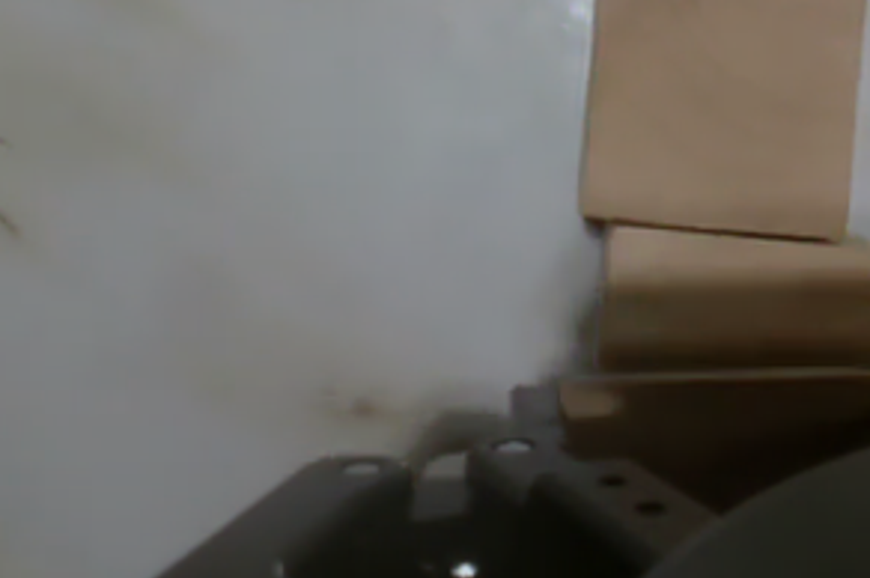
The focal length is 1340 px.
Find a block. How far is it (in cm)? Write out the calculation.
Pixel: (728, 37)
Edge pixels: (592, 84), (853, 106)
Span in the image = √((853 - 592)² + (106 - 84)²) = 262 px
Actual span ≈ 4.7 cm
Depth = focal length · actual span / span in the image = 1340 · 4.7 / 262 = 24.0 cm
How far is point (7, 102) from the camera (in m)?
0.31
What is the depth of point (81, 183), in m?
0.31
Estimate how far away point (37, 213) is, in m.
0.31
